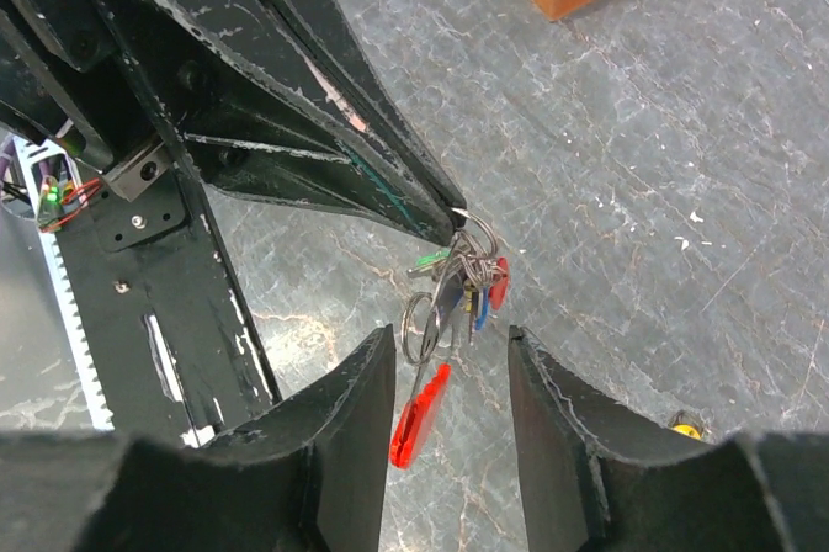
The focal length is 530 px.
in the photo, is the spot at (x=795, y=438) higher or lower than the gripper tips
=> lower
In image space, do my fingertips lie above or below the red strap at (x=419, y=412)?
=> above
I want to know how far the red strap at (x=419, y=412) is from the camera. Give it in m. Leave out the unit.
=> 0.184
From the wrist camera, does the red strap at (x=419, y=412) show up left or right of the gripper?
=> left
